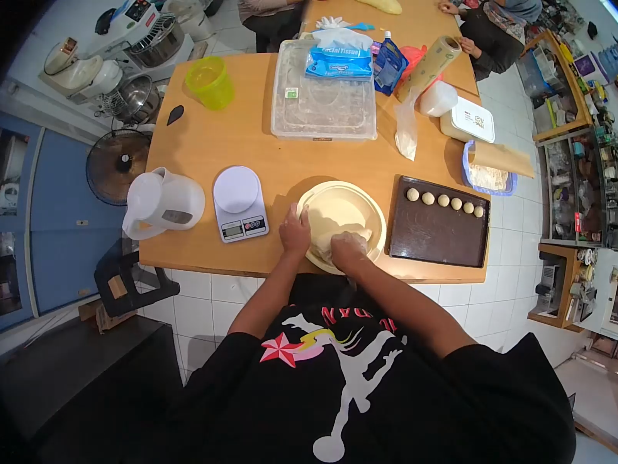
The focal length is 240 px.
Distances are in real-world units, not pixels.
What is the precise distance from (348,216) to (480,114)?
1.910ft

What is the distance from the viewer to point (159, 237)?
62.9 cm

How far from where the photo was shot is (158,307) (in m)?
1.35

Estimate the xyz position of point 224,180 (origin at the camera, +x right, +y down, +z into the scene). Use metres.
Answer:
(-0.234, -0.141, 0.619)

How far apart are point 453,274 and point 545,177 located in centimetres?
199.5

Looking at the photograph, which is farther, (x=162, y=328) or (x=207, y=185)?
(x=162, y=328)

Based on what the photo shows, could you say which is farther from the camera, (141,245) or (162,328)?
(162,328)

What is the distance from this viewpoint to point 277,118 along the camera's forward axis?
58.6 centimetres

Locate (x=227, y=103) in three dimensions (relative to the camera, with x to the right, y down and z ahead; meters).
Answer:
(-0.257, -0.394, 0.623)

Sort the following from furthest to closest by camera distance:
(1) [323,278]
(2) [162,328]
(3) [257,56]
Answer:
(2) [162,328] → (3) [257,56] → (1) [323,278]

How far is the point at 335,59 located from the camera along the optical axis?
0.51 metres

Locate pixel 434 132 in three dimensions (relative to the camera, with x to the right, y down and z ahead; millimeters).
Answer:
(406, -334, 657)

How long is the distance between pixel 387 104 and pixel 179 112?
0.68m

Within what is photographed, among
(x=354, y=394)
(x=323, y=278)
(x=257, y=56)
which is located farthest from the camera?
(x=257, y=56)

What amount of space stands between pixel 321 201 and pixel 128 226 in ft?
1.69

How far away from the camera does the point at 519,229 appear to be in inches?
54.19

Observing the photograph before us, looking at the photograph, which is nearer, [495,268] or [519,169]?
[519,169]

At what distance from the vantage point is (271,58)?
643 mm

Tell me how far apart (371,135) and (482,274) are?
59.8cm

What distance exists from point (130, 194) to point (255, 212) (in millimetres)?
335

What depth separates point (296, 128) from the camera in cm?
58.7

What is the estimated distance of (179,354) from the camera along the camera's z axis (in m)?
1.30

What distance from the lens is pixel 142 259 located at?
24.44 inches
